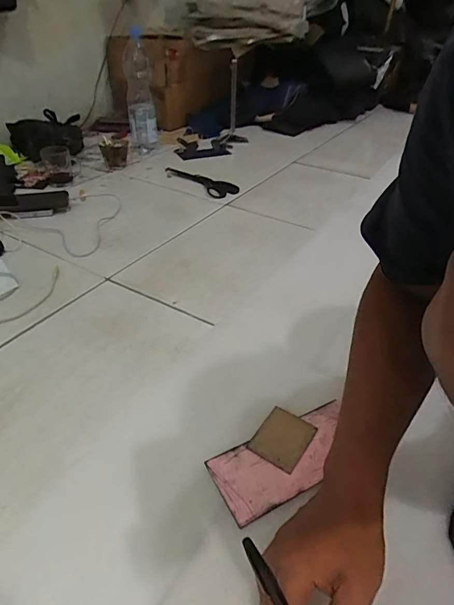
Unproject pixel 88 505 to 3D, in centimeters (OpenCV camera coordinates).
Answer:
(-13.9, 20.4, 40.3)

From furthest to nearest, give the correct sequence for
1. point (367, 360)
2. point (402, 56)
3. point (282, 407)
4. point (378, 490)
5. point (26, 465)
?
point (402, 56) > point (282, 407) > point (26, 465) > point (367, 360) > point (378, 490)

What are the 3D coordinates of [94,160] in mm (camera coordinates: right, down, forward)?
(-386, -414, 1167)

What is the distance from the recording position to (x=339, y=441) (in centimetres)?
36.2

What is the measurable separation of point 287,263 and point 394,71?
1.604 m

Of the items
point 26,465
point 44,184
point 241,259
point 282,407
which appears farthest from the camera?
point 44,184

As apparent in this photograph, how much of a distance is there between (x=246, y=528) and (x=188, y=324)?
1.021 feet

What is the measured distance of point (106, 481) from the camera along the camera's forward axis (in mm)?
420

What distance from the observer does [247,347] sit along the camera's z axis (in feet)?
1.890

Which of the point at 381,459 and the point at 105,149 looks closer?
the point at 381,459

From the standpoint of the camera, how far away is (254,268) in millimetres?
773

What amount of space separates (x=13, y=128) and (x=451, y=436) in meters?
1.284

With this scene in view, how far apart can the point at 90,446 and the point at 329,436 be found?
0.898 feet

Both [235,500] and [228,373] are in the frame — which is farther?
[228,373]

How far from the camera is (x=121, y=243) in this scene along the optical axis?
804 millimetres

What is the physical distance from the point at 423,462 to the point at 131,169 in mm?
1017

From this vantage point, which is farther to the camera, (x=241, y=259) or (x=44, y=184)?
(x=44, y=184)

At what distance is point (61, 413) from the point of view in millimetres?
491

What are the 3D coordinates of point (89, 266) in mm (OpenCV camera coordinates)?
(-258, -67, 750)

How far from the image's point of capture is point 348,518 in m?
0.308

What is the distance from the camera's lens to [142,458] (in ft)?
1.445

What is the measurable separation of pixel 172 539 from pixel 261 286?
0.432 meters

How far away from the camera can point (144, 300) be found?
0.671 meters
